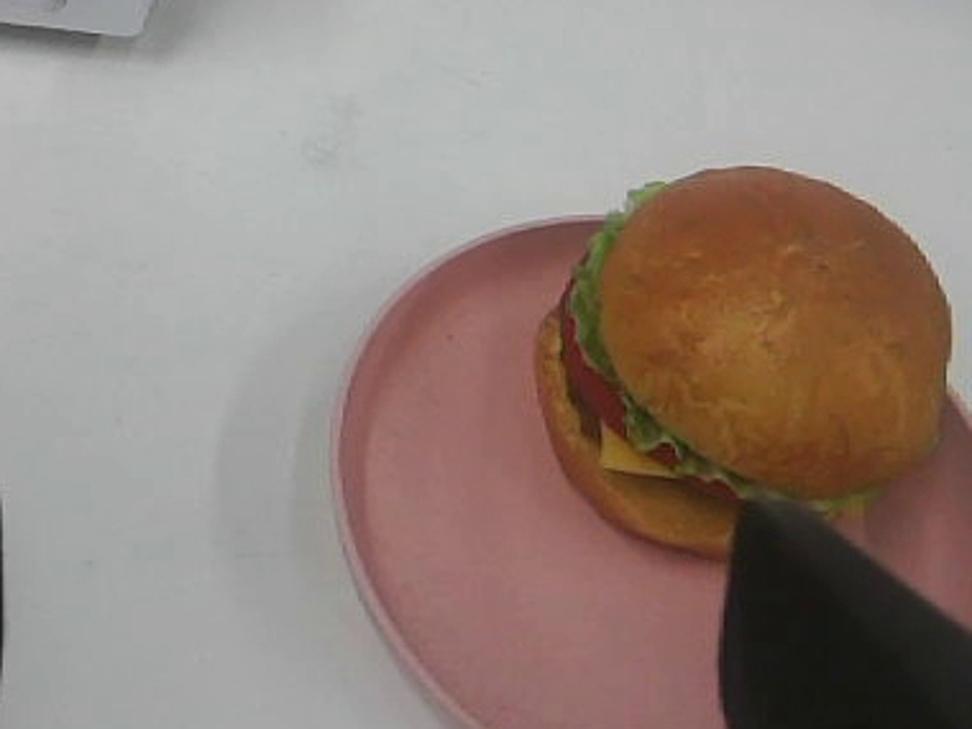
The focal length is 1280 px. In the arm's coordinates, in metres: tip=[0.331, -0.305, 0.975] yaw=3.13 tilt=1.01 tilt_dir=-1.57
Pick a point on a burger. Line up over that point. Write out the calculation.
Burger: at (750, 356)
Where the gripper would land: below the image
Error right in the image ≈ 0.092 m
Error up in the image ≈ 0.121 m
Image right, in the arm's axes = (cos(yaw), sin(yaw)) = (cos(3.13), sin(3.13)) = (-1.000, 0.012)
Image up, in the arm's axes = (-sin(yaw), cos(yaw)) = (-0.012, -1.000)
Move = error right × image right + error up × image up = 0.092 × (-1.000, 0.012) + 0.121 × (-0.012, -1.000) = (-0.093, -0.120) m
Goal = tip + move = (0.331, -0.305) + (-0.093, -0.120) = (0.238, -0.425) m
Length of the move = √((-0.093)² + (-0.120)²) = 0.152 m
Lined up before moving (within 0.02 m)? 0.152 ≥ 0.02, so no
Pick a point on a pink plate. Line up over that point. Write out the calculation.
Pink plate: at (507, 576)
Where the gripper would land: below the image
Error right in the image ≈ 0.037 m
Error up in the image ≈ 0.099 m
Image right, in the arm's axes = (cos(yaw), sin(yaw)) = (cos(3.13), sin(3.13)) = (-1.000, 0.012)
Image up, in the arm's axes = (-sin(yaw), cos(yaw)) = (-0.012, -1.000)
Move = error right × image right + error up × image up = 0.037 × (-1.000, 0.012) + 0.099 × (-0.012, -1.000) = (-0.038, -0.099) m
Goal = tip + move = (0.331, -0.305) + (-0.038, -0.099) = (0.293, -0.404) m
Length of the move = √((-0.038)² + (-0.099)²) = 0.106 m
Lined up before moving (within 0.02 m)? 0.106 ≥ 0.02, so no
